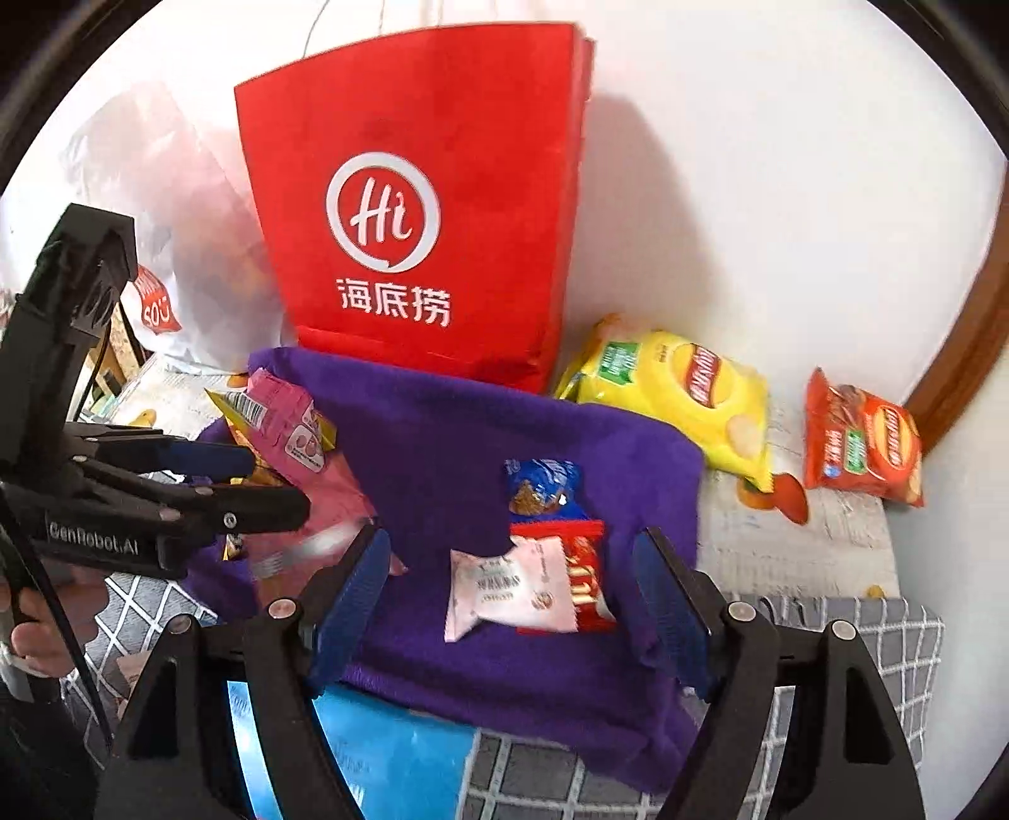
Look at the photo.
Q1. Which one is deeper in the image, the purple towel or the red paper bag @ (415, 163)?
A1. The purple towel

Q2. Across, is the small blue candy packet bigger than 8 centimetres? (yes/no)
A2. No

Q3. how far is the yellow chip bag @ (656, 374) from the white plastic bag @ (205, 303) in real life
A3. 38.5 centimetres

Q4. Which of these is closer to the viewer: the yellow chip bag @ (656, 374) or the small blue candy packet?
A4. The small blue candy packet

